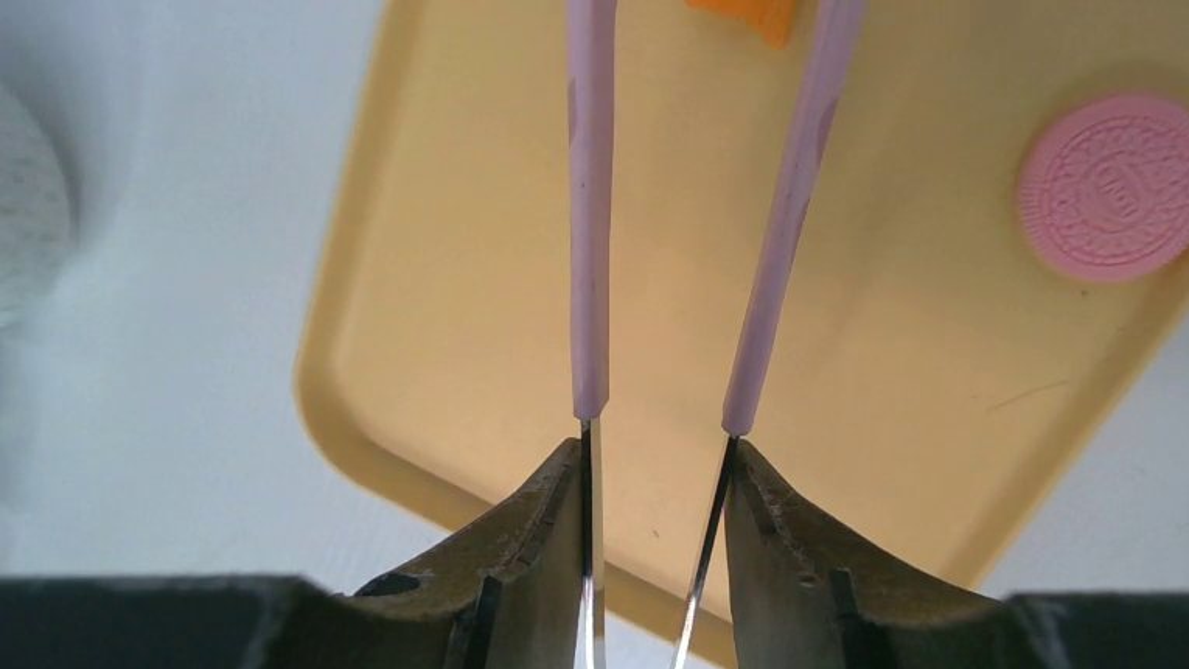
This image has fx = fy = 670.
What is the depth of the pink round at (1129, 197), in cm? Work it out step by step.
Actual span ≈ 4.5 cm
Edge pixels: (1055, 123), (1182, 251)
Span in pixels = √((1182 - 1055)² + (251 - 123)²) = 180 px
Distance = focal length · actual span / span in pixels = 670 · 4.5 / 180 = 16.8 cm
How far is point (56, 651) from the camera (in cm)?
3.2
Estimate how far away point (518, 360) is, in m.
0.215
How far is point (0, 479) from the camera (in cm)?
27.3
